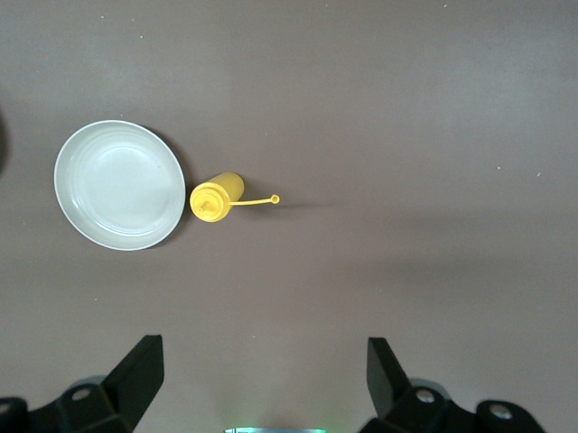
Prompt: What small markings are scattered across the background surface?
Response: Tiny white specks

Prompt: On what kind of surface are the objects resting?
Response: The objects are resting on a smooth, plain grey surface.

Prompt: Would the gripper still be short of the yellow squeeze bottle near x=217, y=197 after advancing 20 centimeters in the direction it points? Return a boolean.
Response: true

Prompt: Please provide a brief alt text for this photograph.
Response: White plate beside a yellow squeeze bottle

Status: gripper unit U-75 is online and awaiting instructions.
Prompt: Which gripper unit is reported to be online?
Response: The gripper unit reported to be online is U-75.

